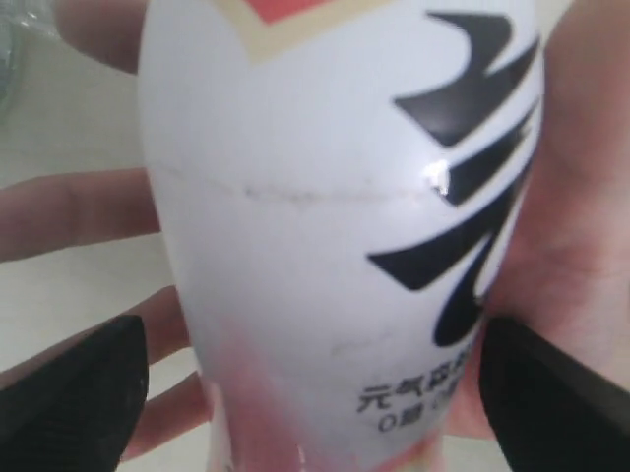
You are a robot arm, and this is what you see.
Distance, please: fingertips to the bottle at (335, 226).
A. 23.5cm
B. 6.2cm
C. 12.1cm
B. 6.2cm
